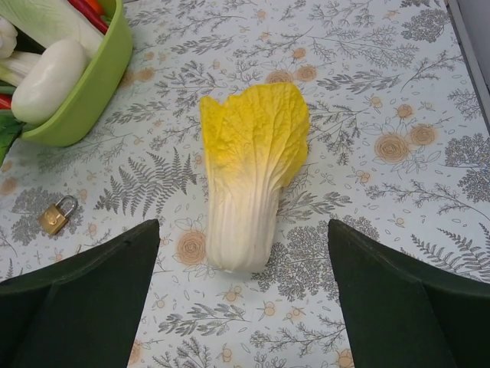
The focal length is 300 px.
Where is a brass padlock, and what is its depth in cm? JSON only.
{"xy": [53, 218], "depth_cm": 42.4}
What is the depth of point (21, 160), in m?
0.487
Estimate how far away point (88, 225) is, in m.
0.423
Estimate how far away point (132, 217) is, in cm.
41.4
